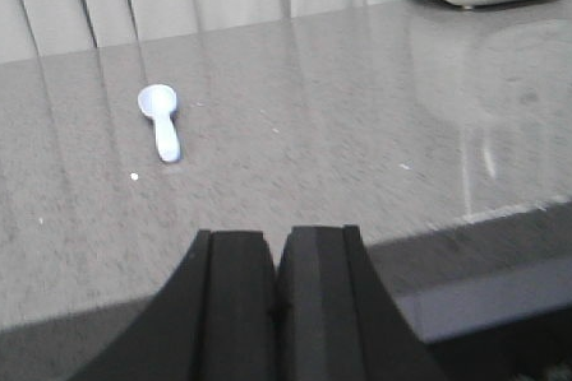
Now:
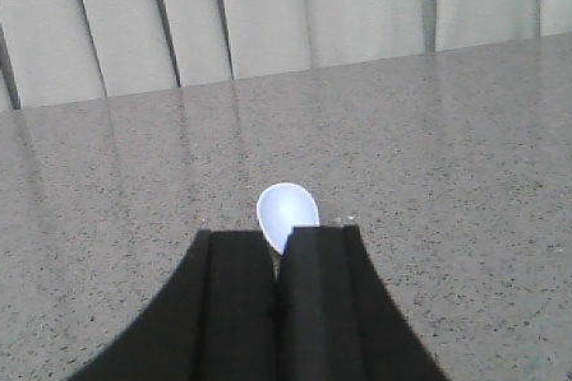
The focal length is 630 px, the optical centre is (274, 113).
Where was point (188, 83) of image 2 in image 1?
[103, 44]
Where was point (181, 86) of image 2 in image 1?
[98, 47]
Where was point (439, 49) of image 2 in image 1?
[294, 15]
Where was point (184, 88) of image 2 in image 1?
[100, 49]
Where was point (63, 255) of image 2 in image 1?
[13, 133]
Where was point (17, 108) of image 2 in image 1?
out of view
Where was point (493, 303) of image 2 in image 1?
[264, 128]
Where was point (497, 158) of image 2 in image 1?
[299, 70]
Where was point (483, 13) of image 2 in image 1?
out of view
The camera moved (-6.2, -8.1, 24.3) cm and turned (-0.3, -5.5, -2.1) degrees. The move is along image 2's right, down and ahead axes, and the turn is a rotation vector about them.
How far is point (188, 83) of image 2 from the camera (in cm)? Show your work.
In image 1: (103, 44)
Lens distortion: small
With the camera's turn undone = (103, 44) rotated by (0.3, 5.5, 2.1) degrees = (169, 37)
Disparity in y = 37 - 83 = -46 px
Pixels from centre = 37 - 113 = -76 px
Depth = (focal length * move down - pixels from centre * move ahead) / disparity = (630 * (-8.1) - (-76) * 24.3) / (-46) = (-5103 - (-1846.8)) / (-46) = -3256.2 / (-46) = 70.8 cm
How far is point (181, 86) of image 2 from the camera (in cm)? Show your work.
In image 1: (98, 47)
Lens distortion: small
With the camera's turn undone = (98, 47) rotated by (0.3, 5.5, 2.1) degrees = (164, 40)
Disparity in y = 40 - 86 = -46 px
Pixels from centre = 40 - 113 = -73 px
Depth = (focal length * move down - pixels from centre * move ahead) / disparity = (630 * (-8.1) - (-73) * 24.3) / (-46) = (-5103 - (-1773.9)) / (-46) = -3329.1 / (-46) = 72.4 cm
